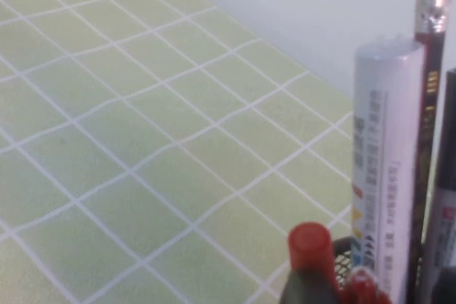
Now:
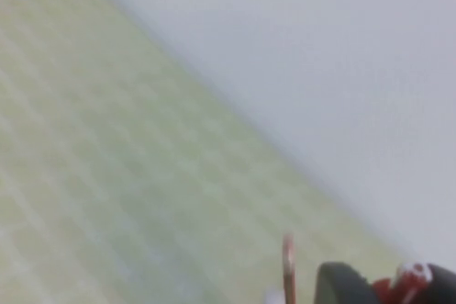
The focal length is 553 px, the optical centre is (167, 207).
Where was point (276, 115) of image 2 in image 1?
out of view
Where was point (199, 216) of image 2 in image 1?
[96, 77]
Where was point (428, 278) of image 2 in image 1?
on the gripper
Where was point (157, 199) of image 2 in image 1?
[19, 53]
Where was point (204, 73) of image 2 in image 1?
out of view
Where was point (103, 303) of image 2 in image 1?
out of view
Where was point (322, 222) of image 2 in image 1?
[289, 85]
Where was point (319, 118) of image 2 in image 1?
out of view
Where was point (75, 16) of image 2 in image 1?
out of view
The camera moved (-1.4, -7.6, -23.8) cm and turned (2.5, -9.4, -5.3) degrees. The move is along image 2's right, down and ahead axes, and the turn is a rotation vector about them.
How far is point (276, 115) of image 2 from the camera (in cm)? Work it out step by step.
Match in image 1: out of view, so can't triangulate
Depth ≈ 69.4 cm
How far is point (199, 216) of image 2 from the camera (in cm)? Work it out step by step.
Match in image 1: (96, 77)
Lens distortion: small
Corrected for the turn = (96, 77) rotated by (-2.5, 9.4, 5.3) degrees = (198, 101)
Disparity in y = 101 − 216 = -115 px
Pixels from centre = 101 − 207 = -106 px
Depth = (focal length × move down − pixels from centre × move ahead) ÷ disparity = (553 × (-7.6) − (-106) × (-23.8)) ÷ (-115) = (-4202.8 − 2522.8) ÷ (-115) = -6725.6 ÷ (-115) = 58.5 cm
